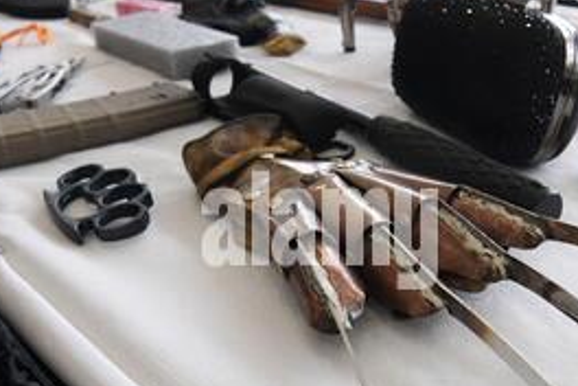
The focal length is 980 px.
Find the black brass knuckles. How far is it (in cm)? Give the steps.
Location: (103, 198)
Edge pixels: (44, 198), (149, 207)
Span in pixels = sqrt((149 - 44)**2 + (207 - 198)**2) = 105 px
Physical span ~ 7.6 cm
Distance = focal length * physical span / span in pixels = 980 * 7.6 / 105 = 70.9 cm
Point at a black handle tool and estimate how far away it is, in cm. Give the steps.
Location: (377, 132)
Edge pixels: (193, 71), (561, 202)
Span in pixels = sqrt((561 - 193)**2 + (202 - 71)**2) = 391 px
Physical span ~ 29.7 cm
Distance = focal length * physical span / span in pixels = 980 * 29.7 / 391 = 74.4 cm
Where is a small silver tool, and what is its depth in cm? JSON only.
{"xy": [29, 88], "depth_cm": 93.3}
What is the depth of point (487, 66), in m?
0.753
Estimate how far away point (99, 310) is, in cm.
60.4
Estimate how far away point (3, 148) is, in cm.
76.5
